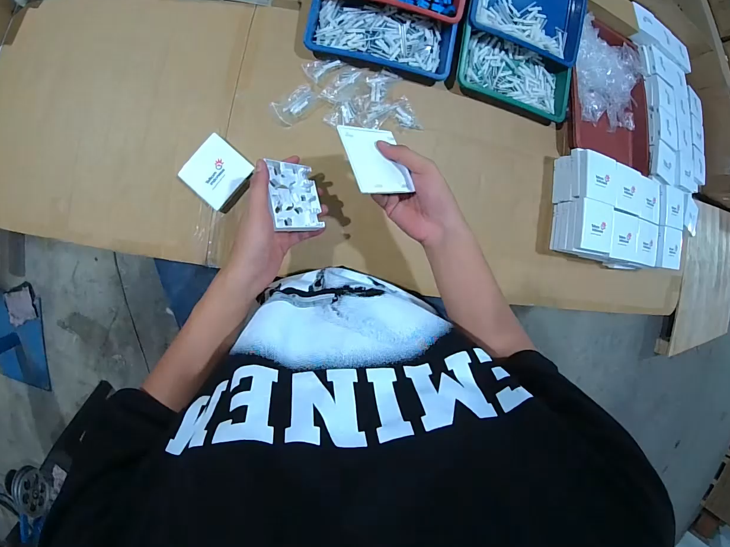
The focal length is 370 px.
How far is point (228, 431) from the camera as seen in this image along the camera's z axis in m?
0.240

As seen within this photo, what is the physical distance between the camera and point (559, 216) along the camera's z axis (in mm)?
601

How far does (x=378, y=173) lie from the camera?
0.393 meters

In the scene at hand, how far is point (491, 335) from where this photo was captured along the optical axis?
419 millimetres

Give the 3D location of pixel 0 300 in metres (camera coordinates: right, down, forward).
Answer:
(-1.643, 0.175, 1.024)

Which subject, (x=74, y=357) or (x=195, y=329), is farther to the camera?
(x=74, y=357)

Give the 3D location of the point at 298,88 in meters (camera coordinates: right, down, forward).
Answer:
(-0.098, -0.285, 0.501)

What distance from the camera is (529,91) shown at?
0.568 metres

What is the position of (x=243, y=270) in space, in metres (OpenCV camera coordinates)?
(-0.129, -0.002, 0.373)

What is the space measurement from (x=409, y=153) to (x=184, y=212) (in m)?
0.346

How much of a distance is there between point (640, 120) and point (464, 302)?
686 mm

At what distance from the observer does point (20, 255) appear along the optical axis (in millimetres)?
1011

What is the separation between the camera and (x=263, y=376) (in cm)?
29.1

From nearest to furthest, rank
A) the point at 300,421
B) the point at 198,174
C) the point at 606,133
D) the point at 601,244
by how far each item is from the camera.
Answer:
the point at 300,421, the point at 198,174, the point at 601,244, the point at 606,133

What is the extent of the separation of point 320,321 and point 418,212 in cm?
17.0

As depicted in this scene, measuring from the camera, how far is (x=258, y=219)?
380 mm

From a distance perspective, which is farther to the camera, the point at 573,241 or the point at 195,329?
the point at 573,241

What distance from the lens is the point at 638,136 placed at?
0.628 m

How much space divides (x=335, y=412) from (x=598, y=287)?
27.22 inches

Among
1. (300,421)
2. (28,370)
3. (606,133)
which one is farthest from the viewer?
(28,370)

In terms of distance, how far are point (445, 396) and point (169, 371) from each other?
0.981 feet

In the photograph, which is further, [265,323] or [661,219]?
[661,219]

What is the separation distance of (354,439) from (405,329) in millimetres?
149
